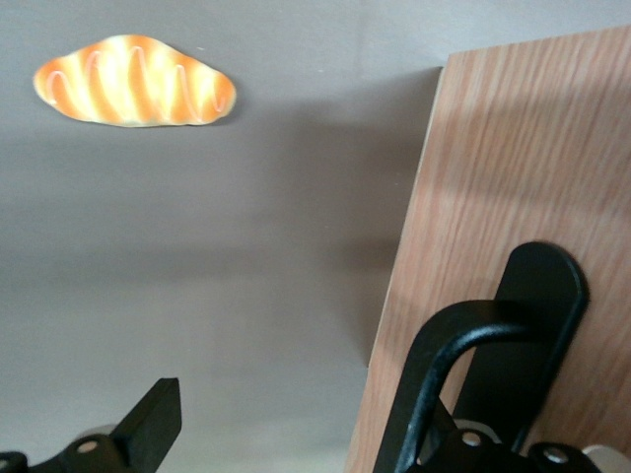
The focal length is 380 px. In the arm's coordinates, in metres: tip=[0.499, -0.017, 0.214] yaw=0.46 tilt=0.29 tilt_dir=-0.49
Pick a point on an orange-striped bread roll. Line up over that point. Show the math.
Orange-striped bread roll: at (134, 81)
Going straight down, the gripper lands at: (264, 211)
Gap right in the picture: about -0.086 m
Gap up in the picture: about 0.113 m
Picture right, in the arm's axes = (cos(yaw), sin(yaw)) = (cos(0.46), sin(0.46)) = (0.896, 0.444)
Picture up, in the arm's axes = (-sin(yaw), cos(yaw)) = (-0.444, 0.896)
Move = gap right * picture right + gap up * picture up = -0.086 * (0.896, 0.444) + 0.113 * (-0.444, 0.896) = (-0.127, 0.063) m
Goal = tip + move = (0.499, -0.017) + (-0.127, 0.063) = (0.372, 0.046) m
Length of the move = sqrt((-0.127)^2 + 0.063^2) = 0.142 m
Already lined up (within 0.02 m)? 0.142 >= 0.02, so no
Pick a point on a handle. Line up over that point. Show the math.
Handle: at (434, 345)
Going straight down, the gripper lands at: (264, 211)
Gap right in the picture: about 0.047 m
Gap up in the picture: about 0.027 m, after correcting for the viewing angle (in raw pixels, the point is below the landing spot)
Picture right, in the arm's axes = (cos(yaw), sin(yaw)) = (cos(0.46), sin(0.46)) = (0.896, 0.444)
Picture up, in the arm's axes = (-sin(yaw), cos(yaw)) = (-0.444, 0.896)
Move = gap right * picture right + gap up * picture up = 0.047 * (0.896, 0.444) + 0.027 * (-0.444, 0.896) = (0.030, 0.045) m
Goal = tip + move = (0.499, -0.017) + (0.030, 0.045) = (0.529, 0.028) m
Length of the move = sqrt(0.030^2 + 0.045^2) = 0.054 m
Already lined up (within 0.02 m)? 0.054 >= 0.02, so no
